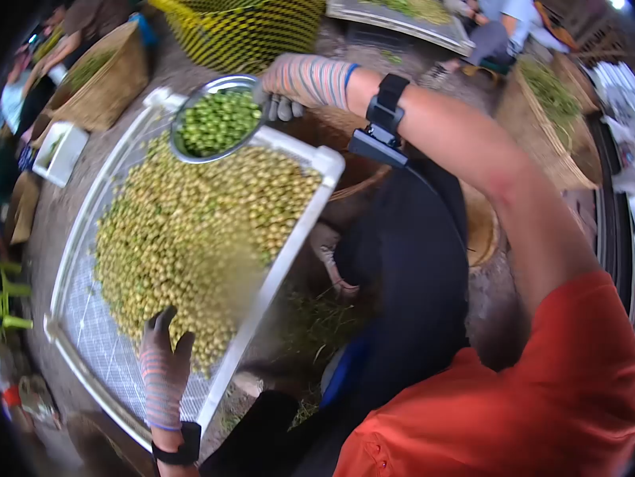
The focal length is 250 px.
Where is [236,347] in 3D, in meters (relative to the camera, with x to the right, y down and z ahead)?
(-0.142, 0.185, 0.376)

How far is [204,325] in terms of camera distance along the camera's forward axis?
403 mm

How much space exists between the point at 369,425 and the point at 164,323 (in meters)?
0.310

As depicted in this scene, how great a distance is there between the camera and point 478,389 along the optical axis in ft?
0.498

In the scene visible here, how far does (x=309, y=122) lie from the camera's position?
840 millimetres

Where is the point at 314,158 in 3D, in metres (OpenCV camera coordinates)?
(-0.006, -0.153, 0.451)

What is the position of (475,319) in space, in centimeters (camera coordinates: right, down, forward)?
(57.1, 29.8, 71.9)

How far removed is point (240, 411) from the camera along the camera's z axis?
0.605 meters

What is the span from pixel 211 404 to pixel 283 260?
0.309 metres

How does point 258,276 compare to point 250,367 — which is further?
point 250,367

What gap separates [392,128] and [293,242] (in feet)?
0.848

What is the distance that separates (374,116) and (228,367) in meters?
0.430

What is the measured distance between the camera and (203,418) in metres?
0.336

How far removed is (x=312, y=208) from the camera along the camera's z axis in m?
0.428

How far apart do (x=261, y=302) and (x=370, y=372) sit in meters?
0.226

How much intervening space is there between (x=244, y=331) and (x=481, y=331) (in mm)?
824

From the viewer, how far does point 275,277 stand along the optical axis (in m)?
0.400

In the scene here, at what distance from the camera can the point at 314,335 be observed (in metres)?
0.569

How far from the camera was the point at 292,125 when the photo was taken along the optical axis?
32.31 inches
